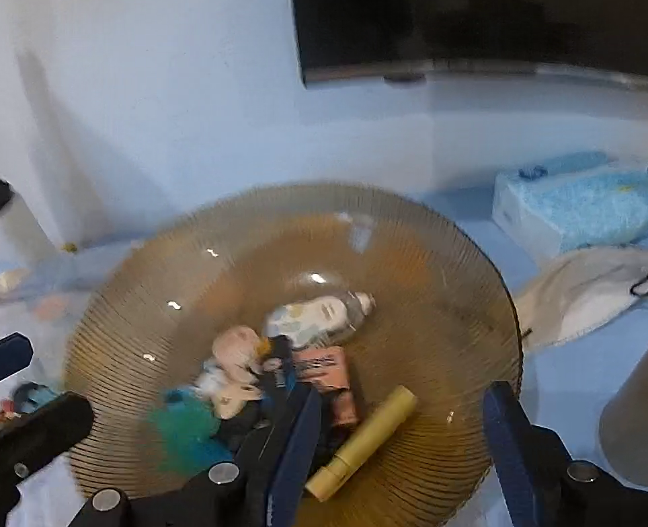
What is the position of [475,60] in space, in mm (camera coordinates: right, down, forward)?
(88, -127, 222)

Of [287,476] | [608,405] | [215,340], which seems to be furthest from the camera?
[215,340]

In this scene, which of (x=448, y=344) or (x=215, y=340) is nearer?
(x=448, y=344)

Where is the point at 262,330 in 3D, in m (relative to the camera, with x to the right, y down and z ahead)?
(-0.046, 0.048, 0.301)

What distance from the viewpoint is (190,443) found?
0.713 feet

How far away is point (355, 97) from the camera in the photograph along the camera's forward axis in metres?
0.35

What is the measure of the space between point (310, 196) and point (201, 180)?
0.491 feet

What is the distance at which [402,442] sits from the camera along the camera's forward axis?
224 millimetres

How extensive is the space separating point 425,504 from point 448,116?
321mm

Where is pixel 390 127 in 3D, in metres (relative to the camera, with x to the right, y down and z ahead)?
(0.059, -0.126, 0.367)

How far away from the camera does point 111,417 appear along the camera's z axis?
226 millimetres

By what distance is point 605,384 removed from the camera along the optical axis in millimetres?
229

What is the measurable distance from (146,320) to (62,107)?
9.87 inches

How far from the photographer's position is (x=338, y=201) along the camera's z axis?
12.27 inches

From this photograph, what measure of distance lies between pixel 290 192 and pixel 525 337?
204mm

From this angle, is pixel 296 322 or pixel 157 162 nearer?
pixel 296 322

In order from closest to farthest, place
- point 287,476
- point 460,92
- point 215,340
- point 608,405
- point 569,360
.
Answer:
point 287,476 → point 608,405 → point 569,360 → point 215,340 → point 460,92

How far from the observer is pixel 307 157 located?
0.39m

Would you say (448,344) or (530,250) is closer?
(448,344)

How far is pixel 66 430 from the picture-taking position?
0.399 ft

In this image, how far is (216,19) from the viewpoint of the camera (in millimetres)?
299

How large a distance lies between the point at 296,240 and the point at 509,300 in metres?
0.17

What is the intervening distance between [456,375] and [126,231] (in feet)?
1.27
